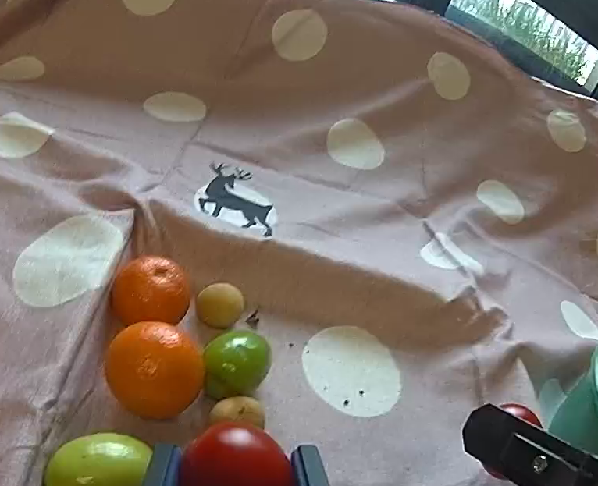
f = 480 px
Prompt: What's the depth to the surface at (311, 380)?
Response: Roughly 10.6 inches

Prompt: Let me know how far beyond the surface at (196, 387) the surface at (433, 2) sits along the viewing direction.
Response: Roughly 36.4 inches

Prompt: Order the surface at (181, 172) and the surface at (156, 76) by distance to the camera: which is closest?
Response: The surface at (181, 172)

